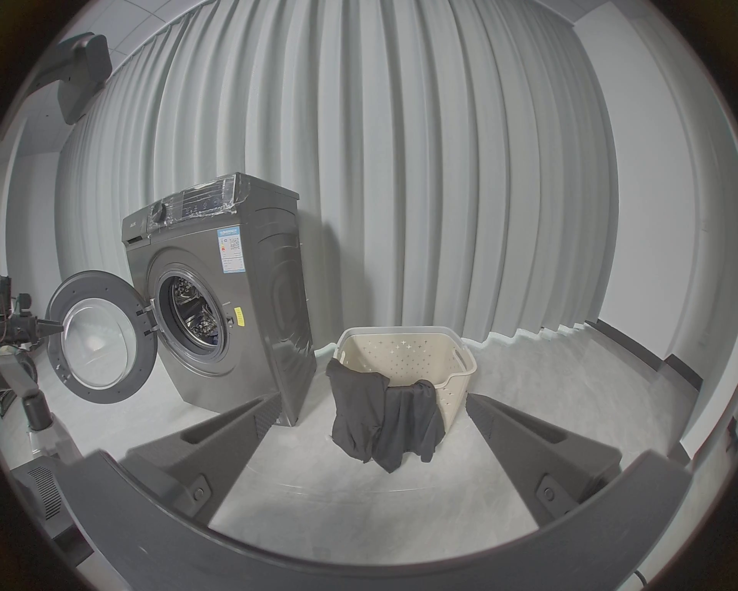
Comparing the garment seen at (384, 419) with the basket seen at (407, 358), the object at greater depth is the basket.
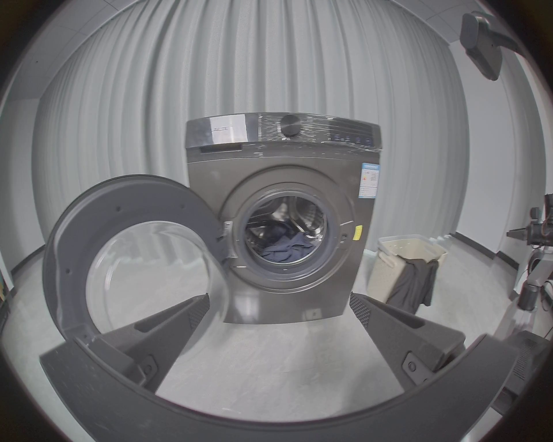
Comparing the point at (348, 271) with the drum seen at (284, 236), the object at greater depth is the drum seen at (284, 236).
